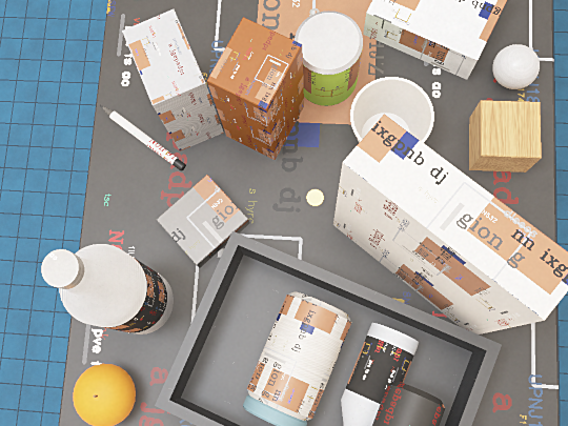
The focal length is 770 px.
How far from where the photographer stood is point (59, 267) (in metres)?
0.60

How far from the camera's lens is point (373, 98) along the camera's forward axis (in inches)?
34.92

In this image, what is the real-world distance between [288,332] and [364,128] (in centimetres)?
26.8

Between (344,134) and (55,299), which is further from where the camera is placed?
(55,299)

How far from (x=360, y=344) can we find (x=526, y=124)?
0.992 feet

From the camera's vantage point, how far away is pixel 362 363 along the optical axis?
32.57 inches

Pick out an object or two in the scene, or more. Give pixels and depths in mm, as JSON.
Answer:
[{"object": "jar", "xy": [297, 362], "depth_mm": 798}, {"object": "box", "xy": [448, 235], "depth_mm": 617}, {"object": "ball", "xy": [515, 66], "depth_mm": 884}]

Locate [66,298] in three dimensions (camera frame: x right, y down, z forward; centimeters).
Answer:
(-19.5, 7.7, 68.4)

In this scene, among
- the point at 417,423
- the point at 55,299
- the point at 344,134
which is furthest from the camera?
the point at 55,299

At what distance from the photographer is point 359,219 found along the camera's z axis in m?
0.77

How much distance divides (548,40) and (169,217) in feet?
1.64

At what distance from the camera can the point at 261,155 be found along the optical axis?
3.034ft

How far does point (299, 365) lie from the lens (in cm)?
79.7

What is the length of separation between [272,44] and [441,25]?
23.5cm

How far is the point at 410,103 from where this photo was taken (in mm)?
885

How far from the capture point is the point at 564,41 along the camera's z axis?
1.64m

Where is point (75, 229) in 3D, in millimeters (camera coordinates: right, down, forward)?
(-438, 35, 1597)
